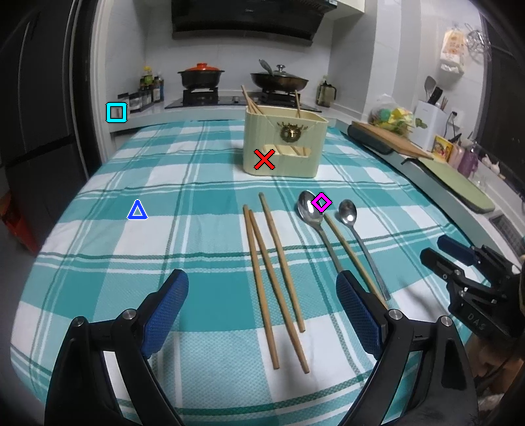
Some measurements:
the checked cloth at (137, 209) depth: 28 centimetres
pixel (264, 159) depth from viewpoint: 38 centimetres
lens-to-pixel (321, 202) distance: 35 centimetres
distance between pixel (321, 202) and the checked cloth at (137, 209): 31 centimetres
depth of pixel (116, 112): 65 centimetres
